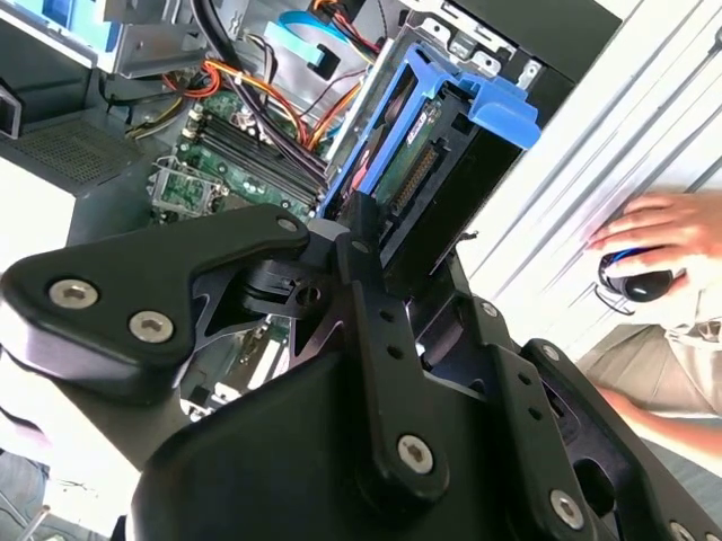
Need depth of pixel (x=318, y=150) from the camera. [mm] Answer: 391mm
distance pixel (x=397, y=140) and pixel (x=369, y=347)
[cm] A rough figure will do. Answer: 9cm
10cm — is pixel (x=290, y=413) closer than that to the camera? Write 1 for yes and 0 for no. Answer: 1
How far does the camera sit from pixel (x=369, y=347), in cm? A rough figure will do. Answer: 8cm
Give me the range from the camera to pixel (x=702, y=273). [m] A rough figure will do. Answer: 0.40m
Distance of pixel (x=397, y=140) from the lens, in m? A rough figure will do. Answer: 0.15m
